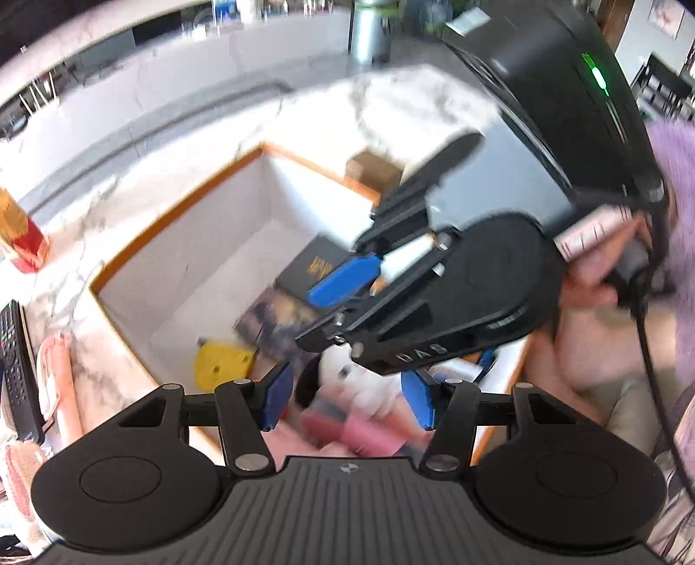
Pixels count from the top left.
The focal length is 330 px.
| sensor-to-metal bin seen at (369, 31) distance | 1423 millimetres |
| point (186, 456) distance from viewpoint | 57 millimetres |
| point (409, 343) distance from viewpoint | 101 millimetres |
